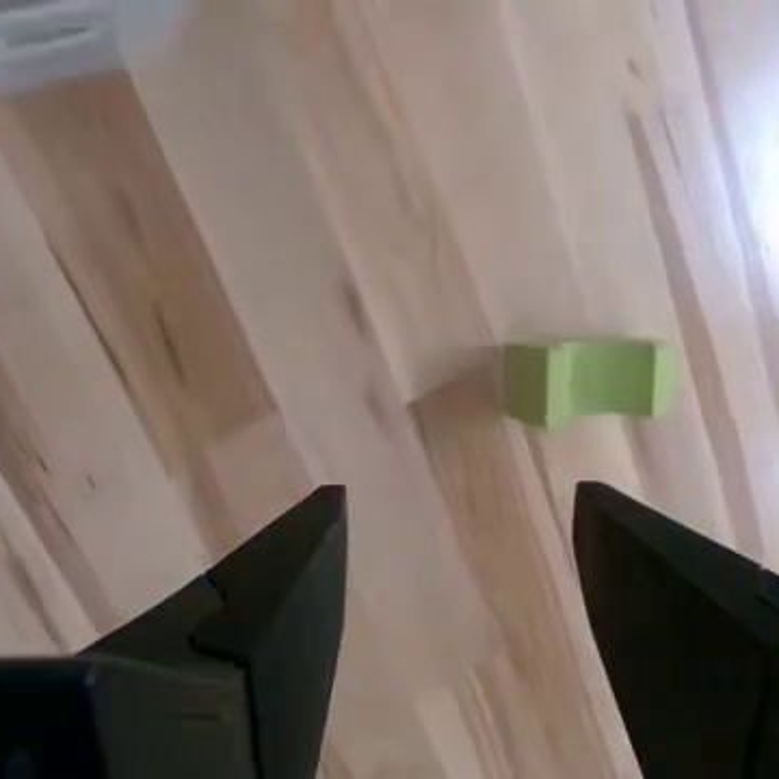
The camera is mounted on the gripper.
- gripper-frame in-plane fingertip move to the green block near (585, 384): 2.5 inches to the right, 1.7 inches down
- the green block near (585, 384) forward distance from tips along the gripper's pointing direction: 6.9 inches
